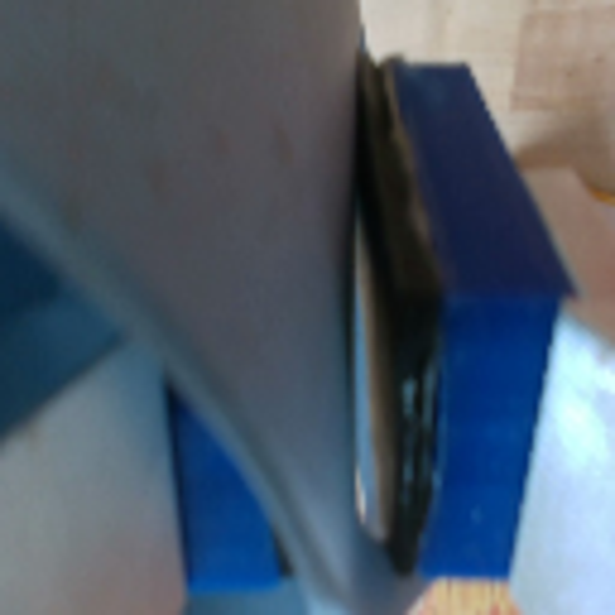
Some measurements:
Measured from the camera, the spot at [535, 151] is 0.162 meters away.
